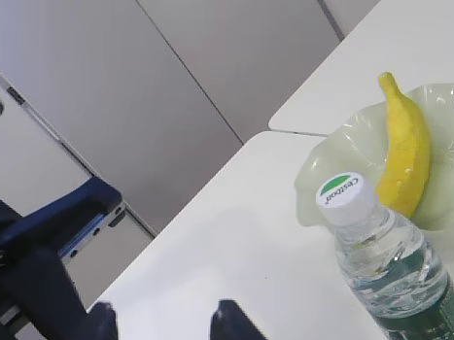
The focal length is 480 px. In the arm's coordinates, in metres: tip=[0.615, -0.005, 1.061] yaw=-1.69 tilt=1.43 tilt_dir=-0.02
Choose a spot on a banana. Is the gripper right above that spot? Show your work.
Banana: at (403, 179)
Going straight down, the gripper lands: below the image
Gap right in the image: about 0.114 m
Gap up in the image: about 0.316 m
Image right, in the arm's axes = (cos(yaw), sin(yaw)) = (cos(-1.69), sin(-1.69)) = (-0.119, -0.993)
Image up, in the arm's axes = (-sin(yaw), cos(yaw)) = (0.993, -0.119)
Move = gap right * image right + gap up * image up = 0.114 * (-0.119, -0.993) + 0.316 * (0.993, -0.119) = (0.300, -0.151) m
New position = tip + move = (0.615, -0.005) + (0.300, -0.151) = (0.915, -0.156) m
Distance to move = sqrt(0.300^2 + (-0.151)^2) = 0.336 m
Lined up (within 0.02 m)? 0.336 >= 0.02, so no
